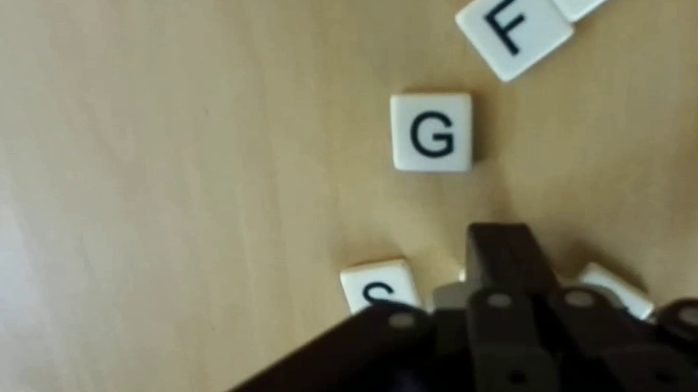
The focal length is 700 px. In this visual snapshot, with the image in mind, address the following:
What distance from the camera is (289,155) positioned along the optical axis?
180 mm

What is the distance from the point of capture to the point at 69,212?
207 millimetres

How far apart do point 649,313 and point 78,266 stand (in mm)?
161

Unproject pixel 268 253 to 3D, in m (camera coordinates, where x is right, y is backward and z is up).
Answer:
(-0.022, -0.194, -0.016)

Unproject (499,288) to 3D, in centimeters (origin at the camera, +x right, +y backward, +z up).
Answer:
(2.8, -13.2, -1.7)

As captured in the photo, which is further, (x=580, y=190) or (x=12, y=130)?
(x=12, y=130)

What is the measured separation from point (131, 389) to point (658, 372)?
17.8 cm

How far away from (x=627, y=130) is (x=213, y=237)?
0.112 m

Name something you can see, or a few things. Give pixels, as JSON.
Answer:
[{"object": "half-hidden white tile", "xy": [617, 292]}]

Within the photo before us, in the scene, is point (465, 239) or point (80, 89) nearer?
point (465, 239)

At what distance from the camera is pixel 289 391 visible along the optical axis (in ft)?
0.336

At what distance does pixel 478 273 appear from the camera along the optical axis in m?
0.149

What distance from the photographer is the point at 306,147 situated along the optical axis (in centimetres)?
17.8

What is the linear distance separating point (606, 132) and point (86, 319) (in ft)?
0.536

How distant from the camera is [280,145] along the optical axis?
7.08 inches

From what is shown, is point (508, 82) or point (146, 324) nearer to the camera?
point (508, 82)

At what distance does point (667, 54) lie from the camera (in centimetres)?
14.6

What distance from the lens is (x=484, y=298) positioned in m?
0.128
